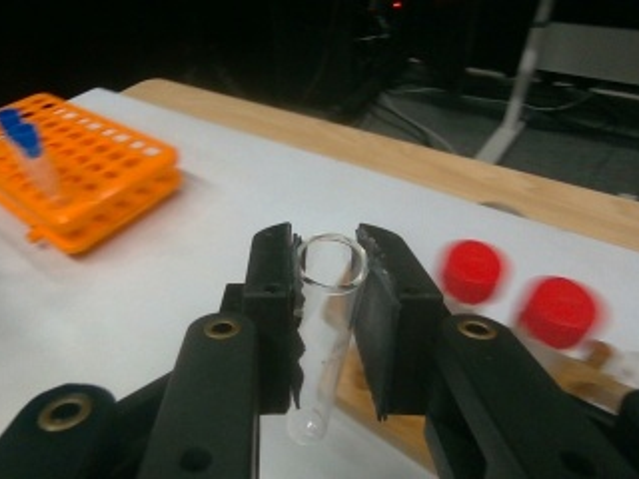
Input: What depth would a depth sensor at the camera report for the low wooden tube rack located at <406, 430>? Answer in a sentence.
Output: Relative to the camera, the low wooden tube rack located at <406, 430> sits at a depth of 22 cm.
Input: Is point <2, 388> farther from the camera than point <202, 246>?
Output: no
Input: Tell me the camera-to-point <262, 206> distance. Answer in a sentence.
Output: Point <262, 206> appears at a camera distance of 38 cm.
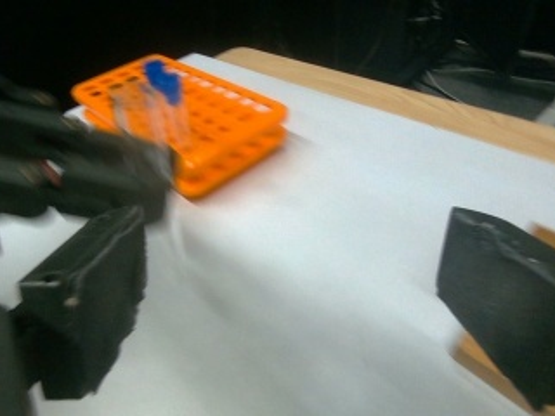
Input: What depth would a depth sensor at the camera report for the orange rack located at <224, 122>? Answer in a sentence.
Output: Relative to the camera, the orange rack located at <224, 122> sits at a depth of 34 cm.
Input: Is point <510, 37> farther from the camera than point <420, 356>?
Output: yes
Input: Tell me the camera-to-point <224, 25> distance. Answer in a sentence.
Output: Point <224, 25> appears at a camera distance of 153 cm.
